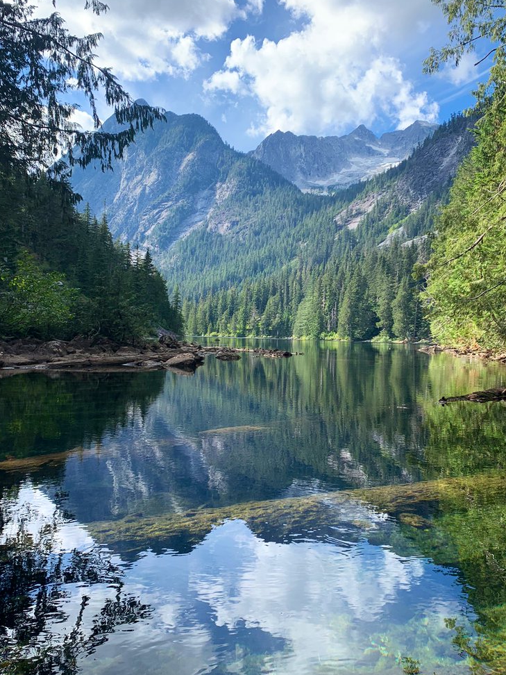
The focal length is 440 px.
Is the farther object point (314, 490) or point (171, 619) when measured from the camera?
point (314, 490)

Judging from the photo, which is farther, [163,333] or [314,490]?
[163,333]

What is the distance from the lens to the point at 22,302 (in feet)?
113

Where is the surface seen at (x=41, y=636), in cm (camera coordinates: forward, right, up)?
(379, -184, -262)

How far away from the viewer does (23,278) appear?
35624 millimetres

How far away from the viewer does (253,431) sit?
44.9ft

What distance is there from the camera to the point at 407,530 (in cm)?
626

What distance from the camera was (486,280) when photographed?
14.0 metres

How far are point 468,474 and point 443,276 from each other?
1078cm

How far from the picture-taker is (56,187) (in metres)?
9.59

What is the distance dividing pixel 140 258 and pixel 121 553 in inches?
2508

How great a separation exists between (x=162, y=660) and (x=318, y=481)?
5.62 metres

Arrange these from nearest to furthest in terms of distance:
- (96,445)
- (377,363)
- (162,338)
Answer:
(96,445)
(377,363)
(162,338)

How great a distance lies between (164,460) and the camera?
10422 mm

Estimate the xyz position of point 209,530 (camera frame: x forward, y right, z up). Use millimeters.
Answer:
(6509, -653, -2899)

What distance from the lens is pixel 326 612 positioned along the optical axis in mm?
4355

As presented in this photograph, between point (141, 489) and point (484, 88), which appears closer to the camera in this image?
point (141, 489)

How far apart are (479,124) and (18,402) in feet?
67.2

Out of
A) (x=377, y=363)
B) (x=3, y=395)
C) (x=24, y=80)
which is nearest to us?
(x=24, y=80)

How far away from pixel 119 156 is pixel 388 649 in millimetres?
10185

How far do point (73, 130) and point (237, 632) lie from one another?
9813 millimetres

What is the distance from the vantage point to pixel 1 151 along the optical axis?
9.09 m

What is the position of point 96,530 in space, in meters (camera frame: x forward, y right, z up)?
(6.33, -2.27, -2.81)
